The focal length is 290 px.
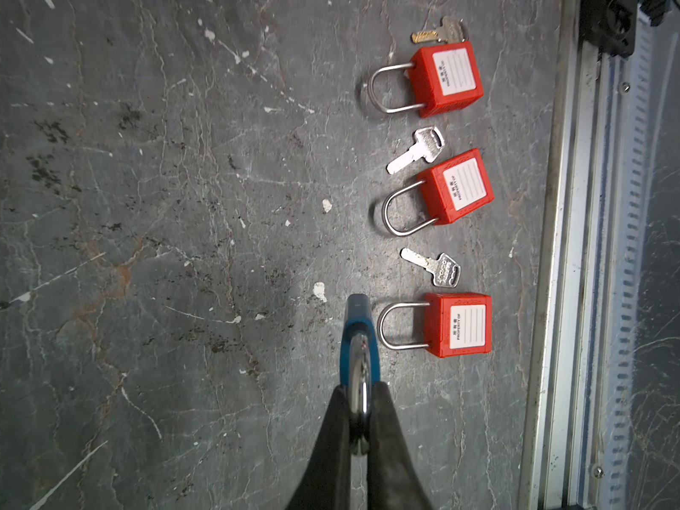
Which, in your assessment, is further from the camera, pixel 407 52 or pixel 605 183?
pixel 605 183

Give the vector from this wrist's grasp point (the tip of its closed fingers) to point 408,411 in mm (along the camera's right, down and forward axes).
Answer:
(43, 57, 109)

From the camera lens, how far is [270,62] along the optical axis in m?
0.176

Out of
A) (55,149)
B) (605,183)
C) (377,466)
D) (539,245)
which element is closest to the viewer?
(377,466)

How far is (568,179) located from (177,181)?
1.047 feet

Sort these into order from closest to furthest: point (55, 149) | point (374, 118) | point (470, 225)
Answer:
point (55, 149), point (374, 118), point (470, 225)

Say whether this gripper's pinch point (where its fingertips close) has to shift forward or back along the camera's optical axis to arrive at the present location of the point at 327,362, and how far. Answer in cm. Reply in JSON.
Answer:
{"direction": "forward", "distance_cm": 9.2}

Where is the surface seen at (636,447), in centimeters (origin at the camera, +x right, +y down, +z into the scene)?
(29.8, 18.1, 27.4)

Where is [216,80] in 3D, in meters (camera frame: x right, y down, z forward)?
(-0.071, -0.095, 0.168)

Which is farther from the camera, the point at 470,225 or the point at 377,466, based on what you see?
the point at 470,225

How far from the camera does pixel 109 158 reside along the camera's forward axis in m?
0.155

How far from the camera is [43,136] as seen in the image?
0.148 meters

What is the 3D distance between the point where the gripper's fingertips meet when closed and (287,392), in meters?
0.099

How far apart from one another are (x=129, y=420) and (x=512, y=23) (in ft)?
1.245

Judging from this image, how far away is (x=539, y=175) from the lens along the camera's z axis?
23.9cm

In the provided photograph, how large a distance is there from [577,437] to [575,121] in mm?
277

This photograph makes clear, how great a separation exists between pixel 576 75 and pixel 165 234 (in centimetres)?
36.9

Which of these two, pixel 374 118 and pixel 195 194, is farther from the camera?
pixel 374 118

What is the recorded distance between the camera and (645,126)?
279mm

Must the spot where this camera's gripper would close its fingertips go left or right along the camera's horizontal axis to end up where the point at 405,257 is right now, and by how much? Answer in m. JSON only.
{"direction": "right", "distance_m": 0.041}

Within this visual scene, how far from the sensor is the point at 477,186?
196mm

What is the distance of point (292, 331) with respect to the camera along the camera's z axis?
0.182 metres

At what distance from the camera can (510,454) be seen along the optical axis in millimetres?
232

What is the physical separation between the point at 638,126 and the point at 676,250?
139 mm

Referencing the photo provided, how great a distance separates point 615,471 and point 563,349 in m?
0.130

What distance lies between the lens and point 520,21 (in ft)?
0.762

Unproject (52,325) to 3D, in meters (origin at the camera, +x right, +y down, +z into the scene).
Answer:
(-0.139, 0.031, 0.151)
